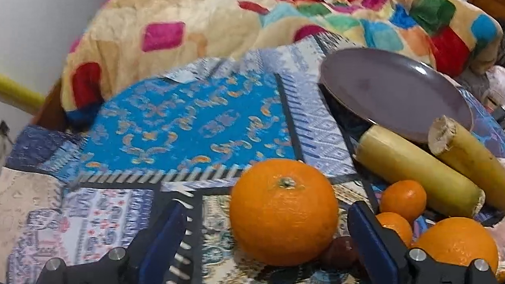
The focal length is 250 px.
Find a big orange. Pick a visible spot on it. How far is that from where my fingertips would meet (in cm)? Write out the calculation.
Where the fingertips would meet: at (266, 203), depth ≈ 13.1 cm
Big orange: at (283, 211), depth ≈ 11.4 cm
Ahead = object depth − fingertip depth = 11.4 − 13.1 = -1.7 cm
Right of the fingertips ≈ 0.8 cm
Down from the fingertips ≈ 0.0 cm
Straight-line distance = √(ahead² + right² + down²) = √((-1.7)² + 0.8² + 0.0²) = 1.9 cm
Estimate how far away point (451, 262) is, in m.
0.073
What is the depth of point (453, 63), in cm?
50.0
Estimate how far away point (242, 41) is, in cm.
45.2
